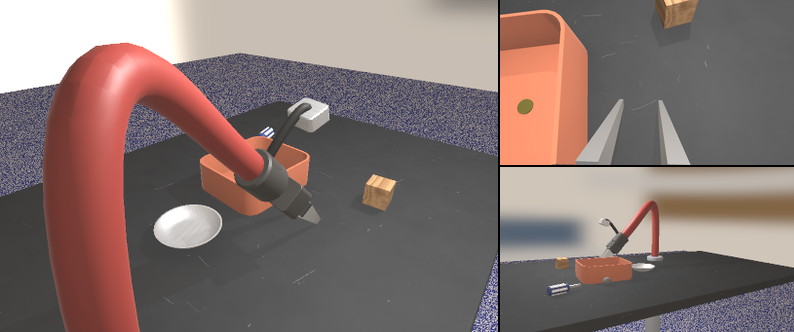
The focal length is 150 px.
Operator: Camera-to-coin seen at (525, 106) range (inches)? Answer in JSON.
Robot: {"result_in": 7.5}
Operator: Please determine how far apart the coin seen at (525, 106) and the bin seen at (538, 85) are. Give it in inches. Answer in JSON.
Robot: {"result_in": 1.2}
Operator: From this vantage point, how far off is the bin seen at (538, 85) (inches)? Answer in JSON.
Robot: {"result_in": 8.0}
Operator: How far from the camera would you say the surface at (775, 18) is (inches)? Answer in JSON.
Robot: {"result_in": 8.9}
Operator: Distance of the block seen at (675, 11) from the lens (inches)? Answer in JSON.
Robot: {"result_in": 7.9}
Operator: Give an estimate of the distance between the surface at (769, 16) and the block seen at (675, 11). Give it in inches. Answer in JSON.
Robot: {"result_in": 5.8}
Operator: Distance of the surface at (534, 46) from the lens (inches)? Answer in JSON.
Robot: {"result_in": 8.7}
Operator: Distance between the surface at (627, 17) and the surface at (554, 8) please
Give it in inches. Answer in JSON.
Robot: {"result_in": 4.8}
